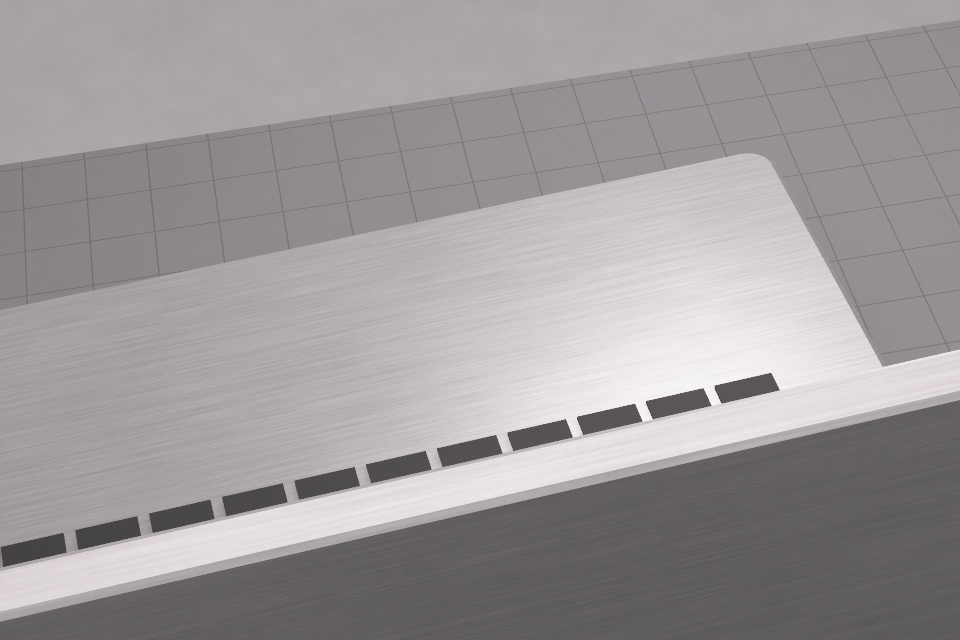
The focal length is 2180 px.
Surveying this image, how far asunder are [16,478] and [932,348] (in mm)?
251

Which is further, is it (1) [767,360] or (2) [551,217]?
(2) [551,217]

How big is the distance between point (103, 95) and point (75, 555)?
157.6 centimetres

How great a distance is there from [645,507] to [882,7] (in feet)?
5.282

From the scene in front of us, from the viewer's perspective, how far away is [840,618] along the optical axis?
0.380m

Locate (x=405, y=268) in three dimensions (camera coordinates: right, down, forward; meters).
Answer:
(-0.021, -0.015, 0.620)

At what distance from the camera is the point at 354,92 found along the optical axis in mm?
1825

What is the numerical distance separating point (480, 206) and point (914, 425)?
1.129 feet

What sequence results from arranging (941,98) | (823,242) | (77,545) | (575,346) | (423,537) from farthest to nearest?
(941,98) → (823,242) → (575,346) → (77,545) → (423,537)

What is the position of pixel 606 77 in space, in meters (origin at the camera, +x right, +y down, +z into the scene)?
(0.040, -0.077, 0.696)

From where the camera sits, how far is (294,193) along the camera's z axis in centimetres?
66.4

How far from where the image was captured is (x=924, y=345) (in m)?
0.604

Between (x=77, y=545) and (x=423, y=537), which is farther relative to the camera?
(x=77, y=545)

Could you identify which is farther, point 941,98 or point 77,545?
point 941,98

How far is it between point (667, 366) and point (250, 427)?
0.113m

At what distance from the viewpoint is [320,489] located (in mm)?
561

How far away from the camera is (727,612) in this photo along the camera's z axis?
36.4 centimetres

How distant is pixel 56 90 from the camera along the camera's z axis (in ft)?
6.064

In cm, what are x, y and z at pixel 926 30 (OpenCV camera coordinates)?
(14.4, -9.3, 70.4)

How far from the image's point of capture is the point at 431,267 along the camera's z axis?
62.0 centimetres

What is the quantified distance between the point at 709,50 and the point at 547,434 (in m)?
1.308

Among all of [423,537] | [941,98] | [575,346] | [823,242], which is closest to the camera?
[423,537]

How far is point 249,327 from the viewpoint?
0.606 meters
